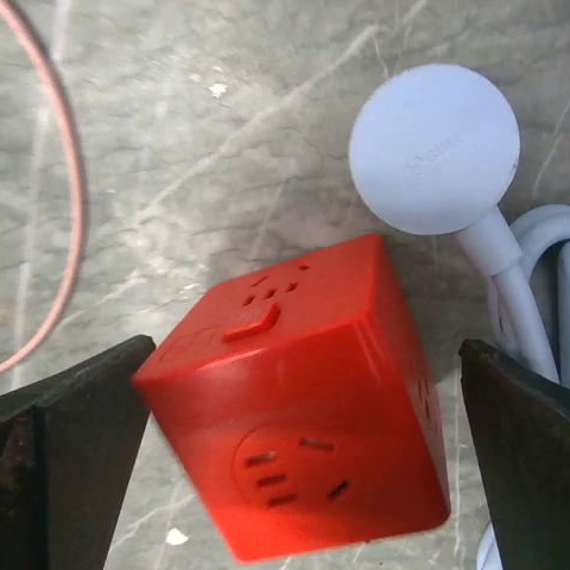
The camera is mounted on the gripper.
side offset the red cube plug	Left by 0.3 centimetres.
